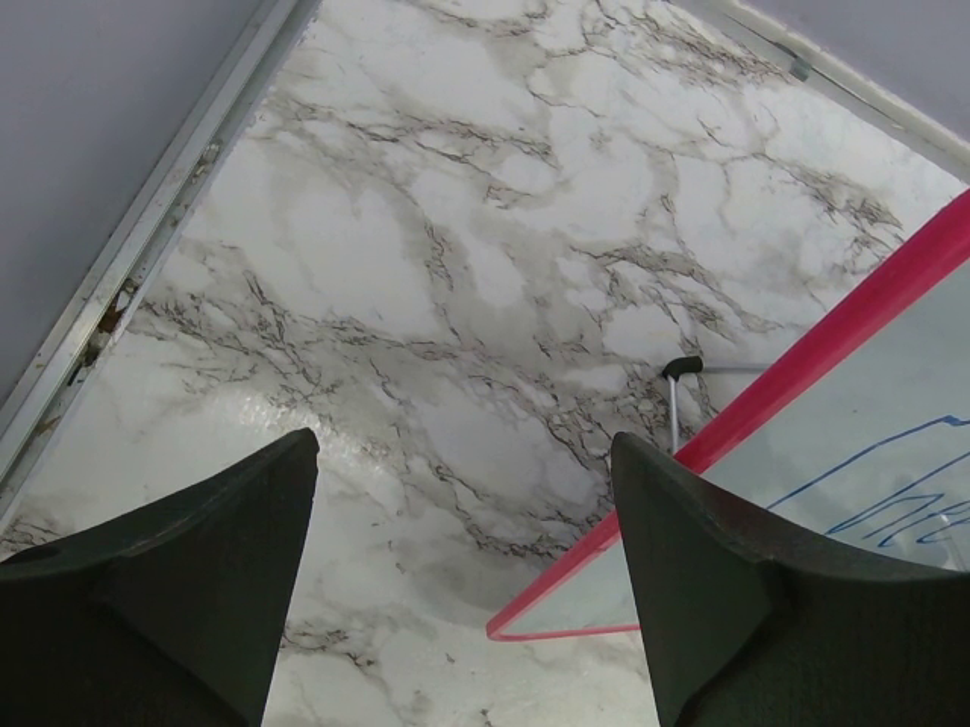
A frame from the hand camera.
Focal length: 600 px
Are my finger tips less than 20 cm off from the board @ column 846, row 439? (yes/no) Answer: Yes
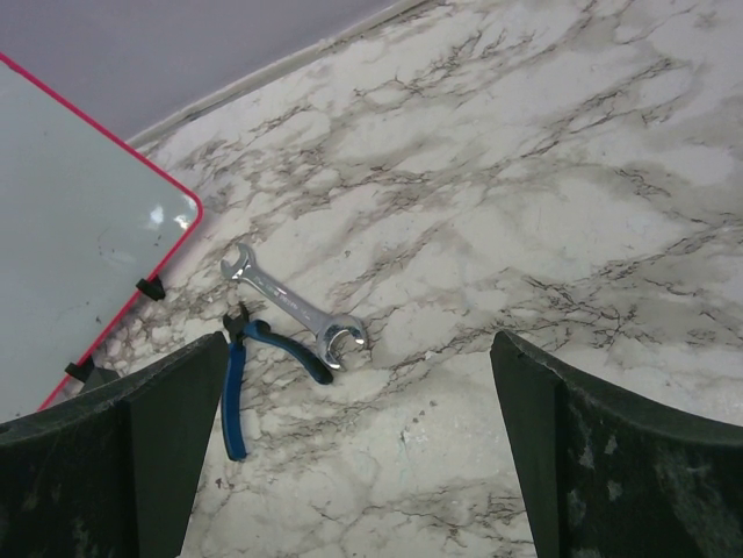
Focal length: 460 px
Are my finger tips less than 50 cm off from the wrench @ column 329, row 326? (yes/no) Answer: Yes
